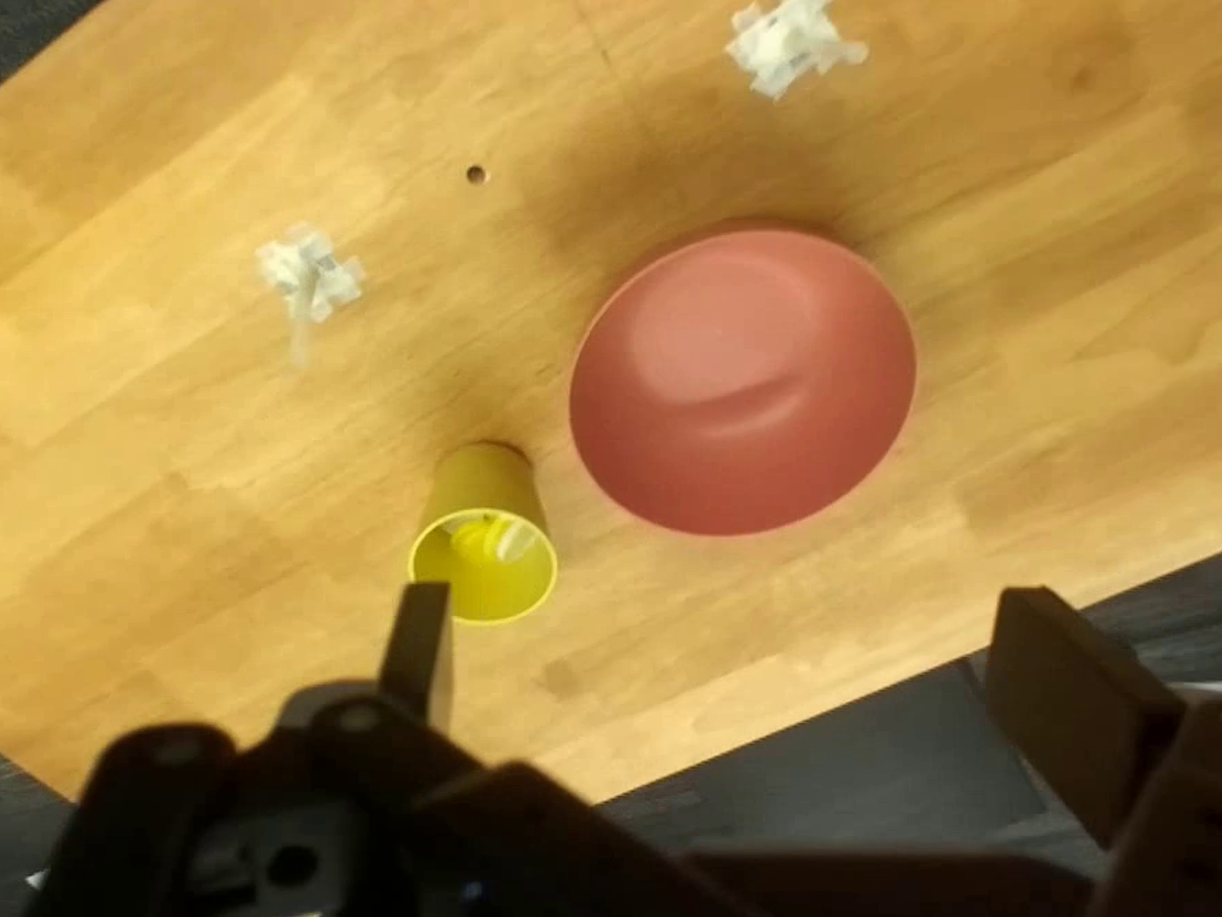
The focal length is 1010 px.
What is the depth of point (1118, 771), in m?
0.13
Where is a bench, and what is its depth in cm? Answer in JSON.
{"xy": [58, 343], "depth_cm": 53.9}
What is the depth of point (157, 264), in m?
0.51
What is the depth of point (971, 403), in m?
0.57
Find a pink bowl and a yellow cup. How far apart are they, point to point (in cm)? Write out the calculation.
Pink bowl: at (745, 387), depth ≈ 54.8 cm
Yellow cup: at (485, 480), depth ≈ 53.1 cm
Gap across the image ≈ 14.9 cm
Depth gap = 54.8 − 53.1 = 1.7 cm
Distance = √(gap across the image² + depth gap²) = √(14.9² + 1.7²) = 15.0 cm
